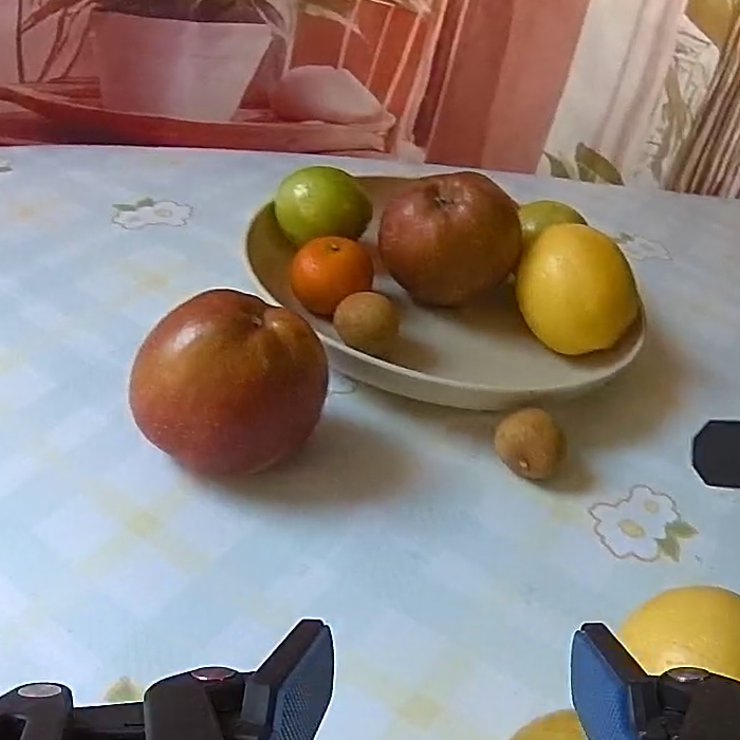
Moving the beige plate at pixel column 477, row 354 over to the red-brown apple at pixel column 230, row 373 requires a horizontal shift in the frame to the left.
The green apple at pixel column 318, row 202 is the target; the vertical direction the beige plate at pixel column 477, row 354 needs to travel in the image is up.
Relative to the beige plate at pixel column 477, row 354, the green apple at pixel column 318, row 202 is on the left in the image.
the depth move for the red-brown apple at pixel column 230, row 373 to reach the beige plate at pixel column 477, row 354, relative to the camera, is farther
